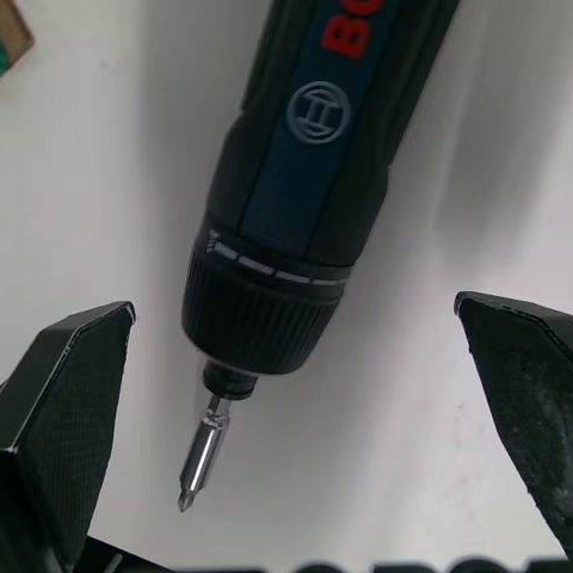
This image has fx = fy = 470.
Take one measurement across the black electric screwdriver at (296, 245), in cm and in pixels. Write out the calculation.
True size ~ 3.6 cm
Opposite edges: (207, 212), (352, 267)
Size in the image = sqrt((352 - 207)**2 + (267 - 212)**2) = 155 px
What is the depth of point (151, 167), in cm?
14.3
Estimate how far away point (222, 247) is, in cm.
10.7
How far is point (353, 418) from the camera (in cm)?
14.7
